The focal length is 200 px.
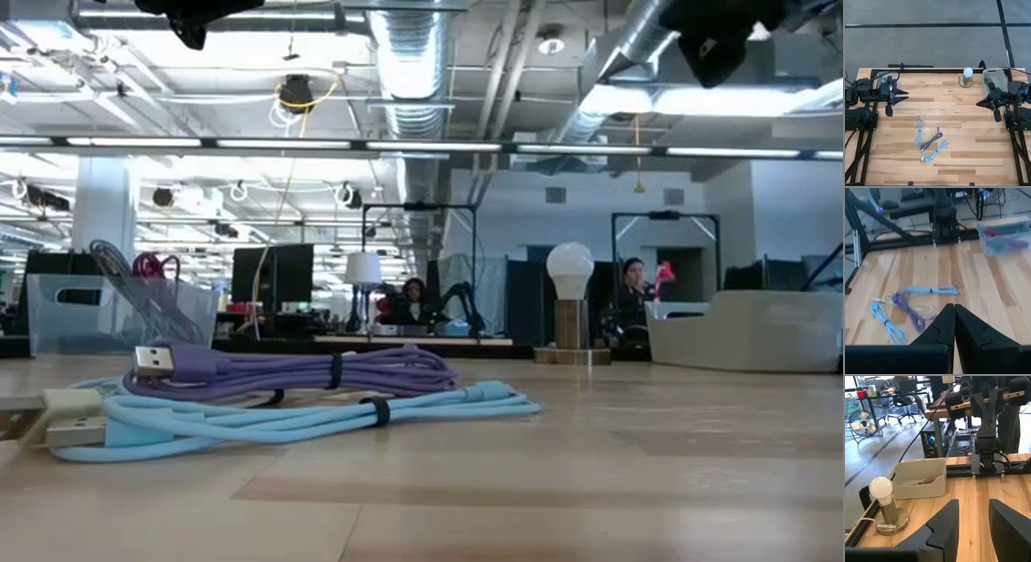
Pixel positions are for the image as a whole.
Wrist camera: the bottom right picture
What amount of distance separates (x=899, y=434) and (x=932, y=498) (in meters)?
3.849

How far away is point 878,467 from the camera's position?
3.045 m

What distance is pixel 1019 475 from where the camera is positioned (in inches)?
27.75

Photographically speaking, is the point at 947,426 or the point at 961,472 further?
the point at 947,426

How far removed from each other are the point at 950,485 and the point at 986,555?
321 millimetres

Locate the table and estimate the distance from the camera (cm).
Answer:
(968,516), 56.1 cm

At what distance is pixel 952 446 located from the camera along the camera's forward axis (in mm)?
2746

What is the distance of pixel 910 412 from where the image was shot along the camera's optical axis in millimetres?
4801

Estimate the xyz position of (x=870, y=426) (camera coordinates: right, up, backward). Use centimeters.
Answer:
(-142.6, 90.3, -440.5)

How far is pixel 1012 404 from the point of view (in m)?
0.457

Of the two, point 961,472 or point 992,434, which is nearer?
point 992,434

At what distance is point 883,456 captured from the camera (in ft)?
11.223

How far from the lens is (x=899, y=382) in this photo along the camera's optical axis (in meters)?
3.679

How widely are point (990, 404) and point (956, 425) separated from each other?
10.287 ft

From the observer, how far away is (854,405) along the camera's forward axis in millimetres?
4865

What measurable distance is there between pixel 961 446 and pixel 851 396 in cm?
342.3

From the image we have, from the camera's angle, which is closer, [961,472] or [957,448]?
[961,472]

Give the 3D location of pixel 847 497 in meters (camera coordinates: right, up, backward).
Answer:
(-1.073, -0.339, -2.440)
